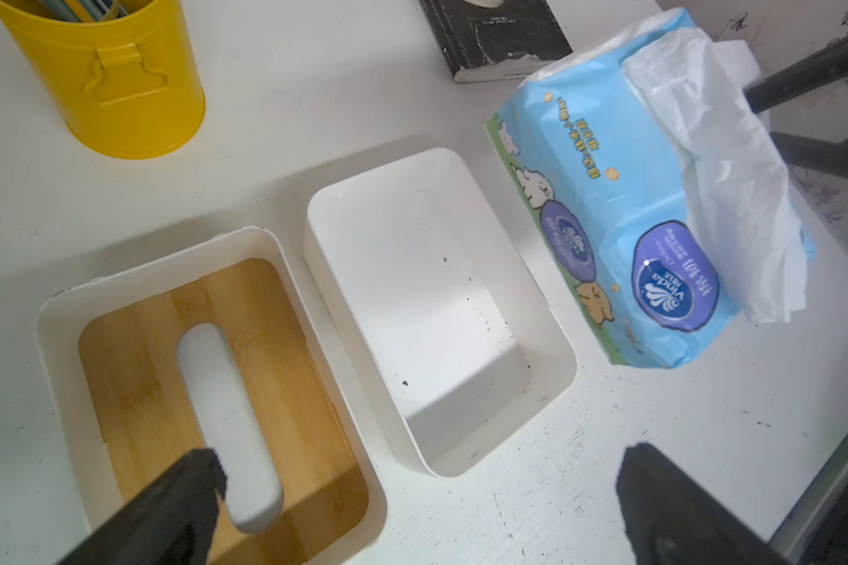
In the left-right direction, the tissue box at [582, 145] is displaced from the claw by 6.7 centimetres right.
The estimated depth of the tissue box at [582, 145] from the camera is 17.7 centimetres.
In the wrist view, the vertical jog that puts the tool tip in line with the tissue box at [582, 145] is 3.7 centimetres up.
